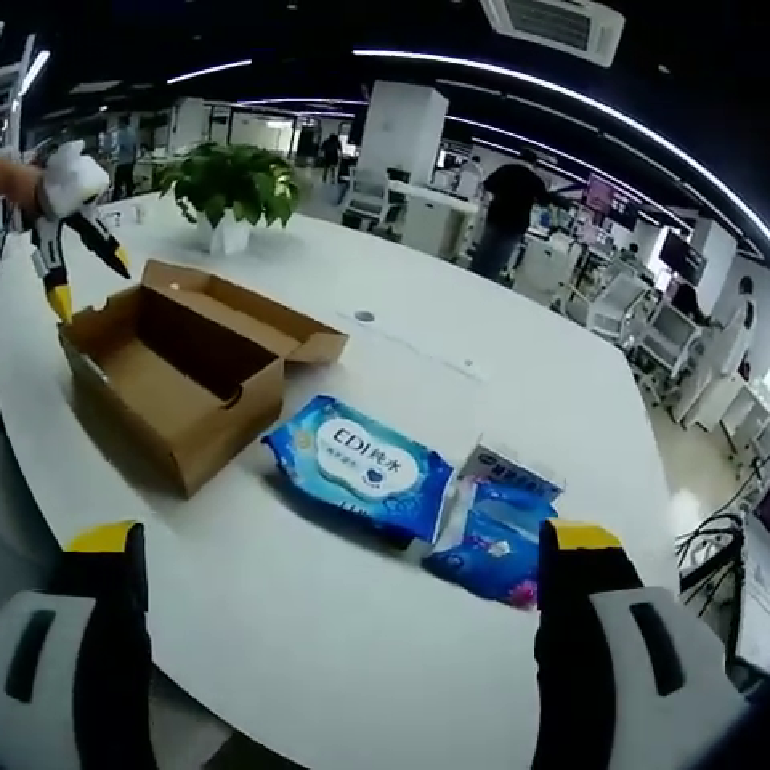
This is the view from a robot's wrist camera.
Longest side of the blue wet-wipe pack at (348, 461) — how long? Around 17.4 centimetres
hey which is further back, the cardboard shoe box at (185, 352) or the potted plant The potted plant
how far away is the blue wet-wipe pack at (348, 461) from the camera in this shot Around 32.1 centimetres
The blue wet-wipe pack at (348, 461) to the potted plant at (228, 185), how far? Around 67.6 centimetres
